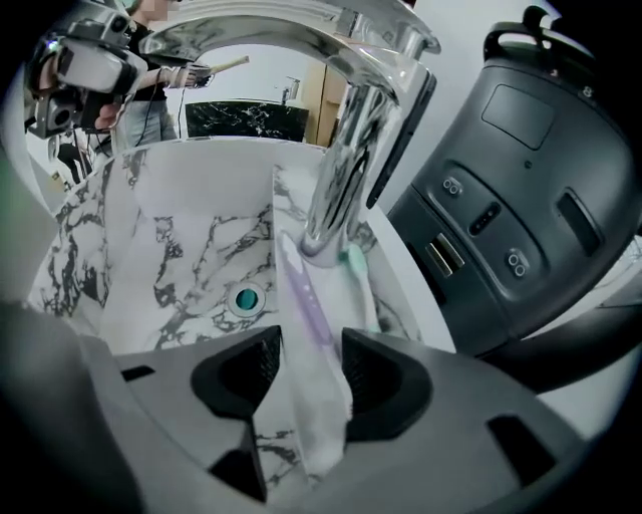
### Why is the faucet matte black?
The faucet isn't matte black; it's shiny chrome.

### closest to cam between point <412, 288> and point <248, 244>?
point <412, 288>

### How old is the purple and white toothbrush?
Can't tell from the photo.

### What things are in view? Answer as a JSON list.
["faucet", "marble-patterned sink", "drain", "toothbrushes", "gripper jaws", "dark grey robot body", "person"]

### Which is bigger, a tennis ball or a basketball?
A basketball.

